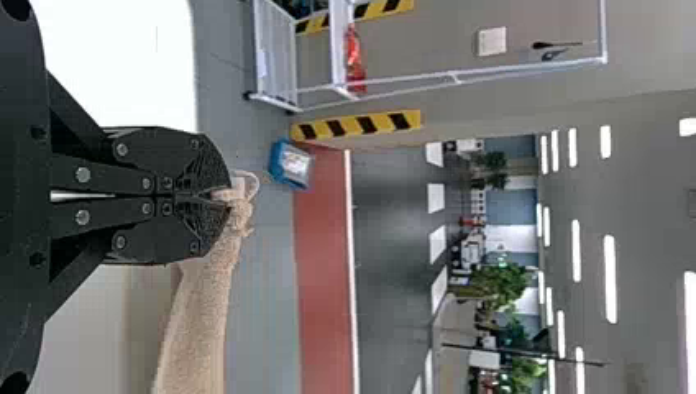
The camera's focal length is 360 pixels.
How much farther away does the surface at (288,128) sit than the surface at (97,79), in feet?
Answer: around 6.0 feet
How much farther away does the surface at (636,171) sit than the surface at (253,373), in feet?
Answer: around 7.7 feet
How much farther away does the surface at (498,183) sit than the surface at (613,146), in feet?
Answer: around 24.0 feet
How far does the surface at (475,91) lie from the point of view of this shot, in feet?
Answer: around 5.8 feet
